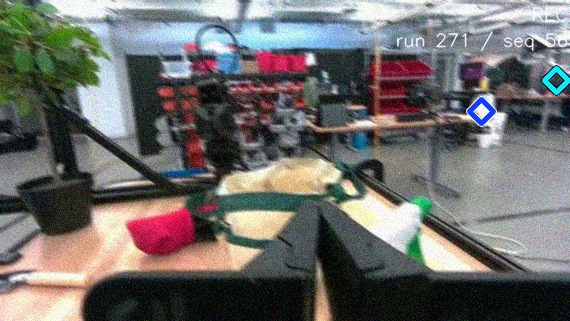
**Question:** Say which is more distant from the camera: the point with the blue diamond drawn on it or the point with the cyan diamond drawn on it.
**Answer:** the point with the cyan diamond drawn on it

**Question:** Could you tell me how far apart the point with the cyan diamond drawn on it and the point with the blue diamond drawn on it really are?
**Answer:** 207cm

